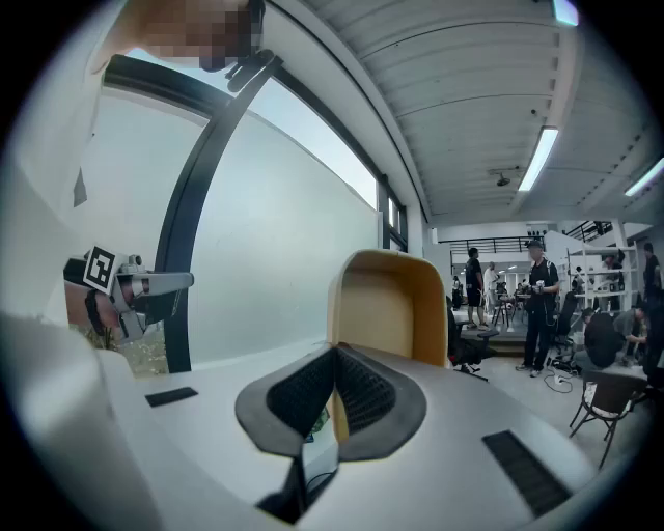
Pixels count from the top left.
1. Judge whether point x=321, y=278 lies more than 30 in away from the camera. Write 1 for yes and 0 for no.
1
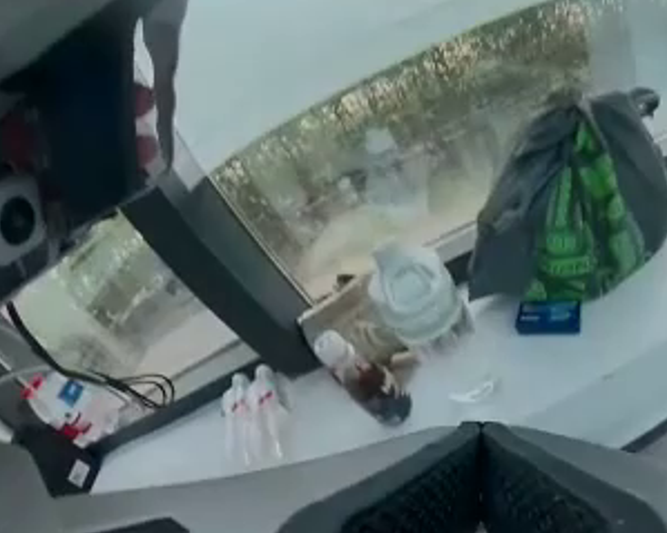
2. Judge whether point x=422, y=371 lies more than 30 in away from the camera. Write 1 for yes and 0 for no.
0
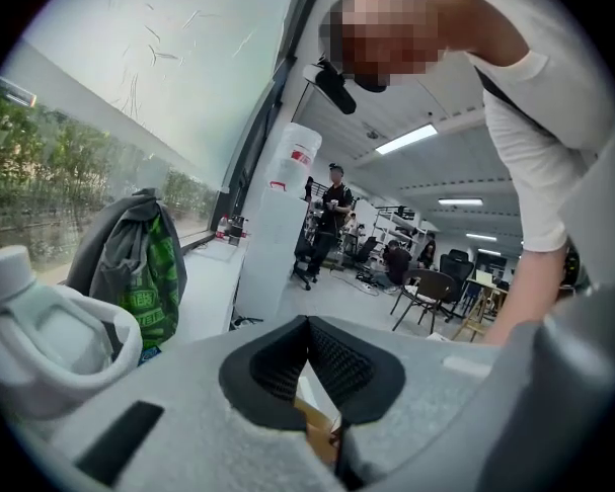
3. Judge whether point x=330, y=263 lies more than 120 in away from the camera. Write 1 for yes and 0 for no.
1
